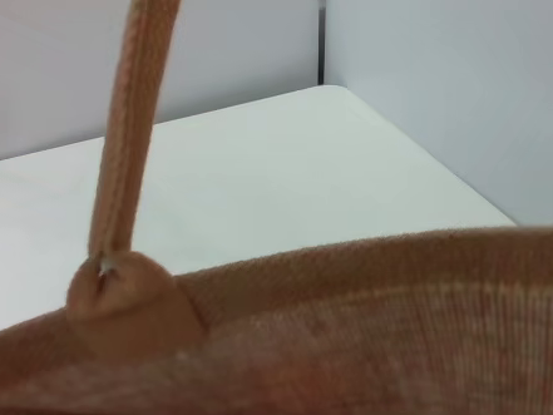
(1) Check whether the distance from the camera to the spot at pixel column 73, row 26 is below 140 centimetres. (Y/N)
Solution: Y.
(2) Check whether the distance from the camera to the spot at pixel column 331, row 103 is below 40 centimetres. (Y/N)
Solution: N.
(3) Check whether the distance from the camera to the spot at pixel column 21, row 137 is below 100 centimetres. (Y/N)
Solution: Y.
